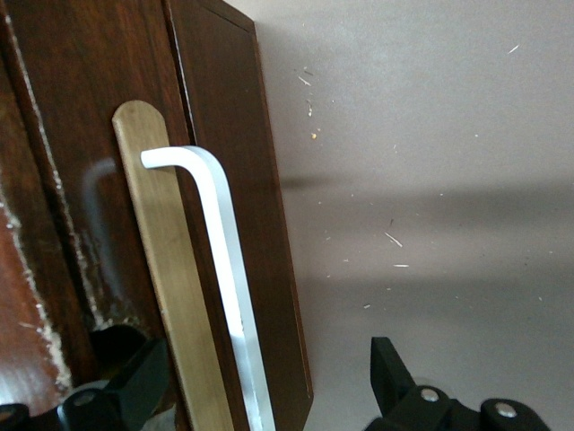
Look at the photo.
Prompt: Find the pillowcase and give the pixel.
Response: I don't see the pillowcase anywhere in the frame.

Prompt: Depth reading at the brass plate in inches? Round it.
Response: 6 inches

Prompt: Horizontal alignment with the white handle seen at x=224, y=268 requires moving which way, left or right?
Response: Left

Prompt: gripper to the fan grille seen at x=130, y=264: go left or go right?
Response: I don't see any fan grille in this image.

